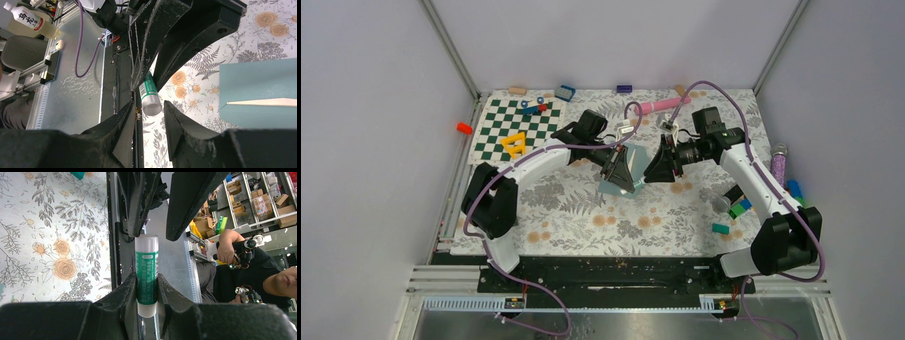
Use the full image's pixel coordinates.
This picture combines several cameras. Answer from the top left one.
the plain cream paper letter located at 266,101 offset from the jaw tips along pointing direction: 81 mm
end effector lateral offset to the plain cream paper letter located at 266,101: Right by 228 mm
